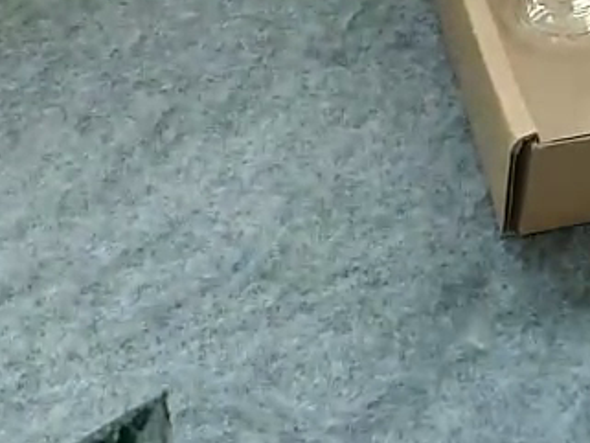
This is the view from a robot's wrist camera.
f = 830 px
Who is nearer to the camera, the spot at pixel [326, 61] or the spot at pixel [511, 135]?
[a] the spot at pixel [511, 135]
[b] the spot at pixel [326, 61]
[a] the spot at pixel [511, 135]
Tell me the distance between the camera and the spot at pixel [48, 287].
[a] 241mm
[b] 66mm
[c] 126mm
[a] 241mm
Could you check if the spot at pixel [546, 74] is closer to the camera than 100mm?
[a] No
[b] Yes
[a] No
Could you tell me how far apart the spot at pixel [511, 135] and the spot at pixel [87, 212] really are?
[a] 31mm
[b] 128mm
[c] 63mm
[b] 128mm
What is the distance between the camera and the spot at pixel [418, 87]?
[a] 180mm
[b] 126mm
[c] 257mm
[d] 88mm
[c] 257mm
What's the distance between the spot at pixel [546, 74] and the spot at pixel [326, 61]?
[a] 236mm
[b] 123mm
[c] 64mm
[c] 64mm
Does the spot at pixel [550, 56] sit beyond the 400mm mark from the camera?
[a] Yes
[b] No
[b] No
